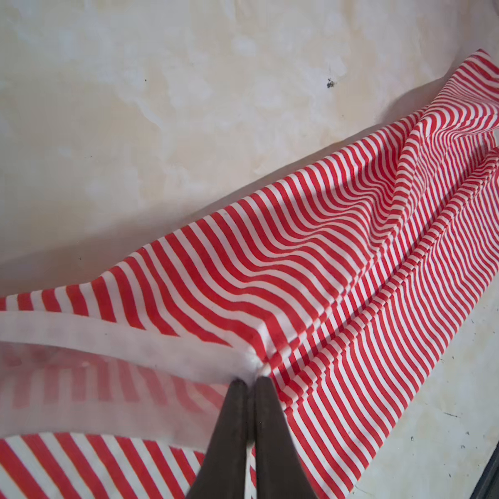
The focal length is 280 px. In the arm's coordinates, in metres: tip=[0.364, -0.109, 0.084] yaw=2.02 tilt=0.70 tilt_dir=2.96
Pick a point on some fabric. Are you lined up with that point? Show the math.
Fabric: pixel (331, 277)
Where the gripper would land if lowered vertically: (189, 348)
Gap right in the image: about 0.084 m
Gap up in the image: about 0.036 m
Image right, in the arm's axes = (cos(yaw), sin(yaw)) = (cos(2.02), sin(2.02)) = (-0.434, 0.901)
Image up, in the arm's axes = (-sin(yaw), cos(yaw)) = (-0.901, -0.434)
Move = gap right * image right + gap up * image up = 0.084 * (-0.434, 0.901) + 0.036 * (-0.901, -0.434) = (-0.069, 0.060) m
Target = tip + move = (0.364, -0.109) + (-0.069, 0.060) = (0.295, -0.049) m
Length of the move = sqrt((-0.069)^2 + 0.060^2) = 0.091 m
Lined up (within 0.02 m)? 0.091 >= 0.02, so no
